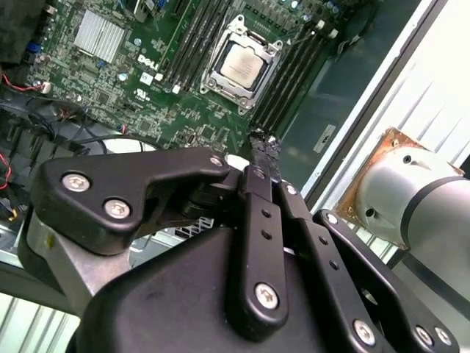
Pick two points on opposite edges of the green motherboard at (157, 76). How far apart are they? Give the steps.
Actual size: about 29.7 cm
Edge pixels: (29, 76), (277, 76)
Size in the image = 277 - 29 = 248 px
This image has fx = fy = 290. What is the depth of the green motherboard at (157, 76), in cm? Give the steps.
Distance from the camera = focal length * actual size / size in the image = 290 * 29.7 / 248 = 34.7 cm
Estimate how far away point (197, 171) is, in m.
0.101
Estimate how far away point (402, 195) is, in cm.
37.9
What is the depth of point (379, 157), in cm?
43.7
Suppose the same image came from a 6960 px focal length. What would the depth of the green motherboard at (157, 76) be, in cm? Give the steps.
Distance from the camera = focal length * actual size / size in the image = 6960 * 29.7 / 248 = 833.5 cm
